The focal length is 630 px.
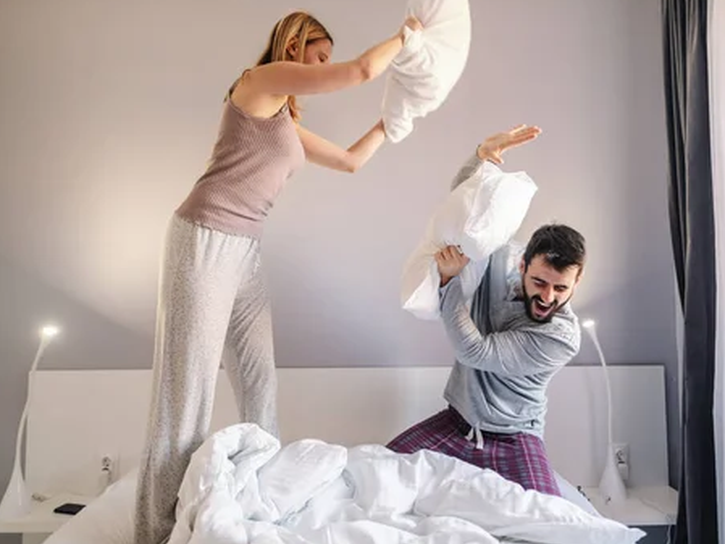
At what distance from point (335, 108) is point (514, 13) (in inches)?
31.9

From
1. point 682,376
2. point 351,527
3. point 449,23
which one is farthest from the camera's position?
point 682,376

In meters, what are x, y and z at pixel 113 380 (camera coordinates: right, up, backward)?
(-0.90, -0.39, -2.31)

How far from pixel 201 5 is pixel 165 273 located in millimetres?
1407

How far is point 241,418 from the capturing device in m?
1.79

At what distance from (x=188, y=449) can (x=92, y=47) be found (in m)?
1.75

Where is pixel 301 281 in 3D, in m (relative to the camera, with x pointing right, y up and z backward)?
(-0.24, -0.04, -2.42)

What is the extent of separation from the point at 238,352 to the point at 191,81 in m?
1.24

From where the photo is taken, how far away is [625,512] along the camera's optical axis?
2.11 meters

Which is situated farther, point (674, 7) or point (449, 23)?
point (674, 7)

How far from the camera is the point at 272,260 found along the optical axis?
2.43 m

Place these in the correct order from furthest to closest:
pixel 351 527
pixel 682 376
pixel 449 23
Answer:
pixel 682 376 → pixel 449 23 → pixel 351 527

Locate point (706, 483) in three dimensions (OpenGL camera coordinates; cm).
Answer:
(105, -65, -194)

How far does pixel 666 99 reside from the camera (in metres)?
2.30

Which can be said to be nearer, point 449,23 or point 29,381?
point 449,23

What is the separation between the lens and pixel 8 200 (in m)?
2.42

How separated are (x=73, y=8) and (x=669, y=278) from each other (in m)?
2.56

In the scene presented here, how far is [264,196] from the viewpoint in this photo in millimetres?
1622

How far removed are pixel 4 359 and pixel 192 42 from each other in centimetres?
141

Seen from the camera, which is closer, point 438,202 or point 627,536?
point 627,536

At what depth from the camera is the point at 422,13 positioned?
63.8 inches

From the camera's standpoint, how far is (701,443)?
194 cm

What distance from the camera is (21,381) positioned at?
2.40 metres
